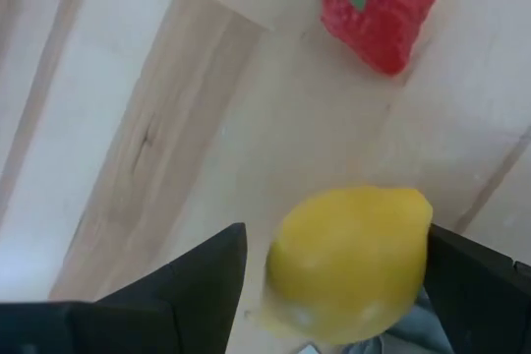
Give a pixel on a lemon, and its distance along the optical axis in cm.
(347, 261), 8.4 cm
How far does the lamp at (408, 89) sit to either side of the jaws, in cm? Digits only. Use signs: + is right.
Lamp not visible.
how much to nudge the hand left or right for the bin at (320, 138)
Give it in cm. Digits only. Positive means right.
Not in this picture.
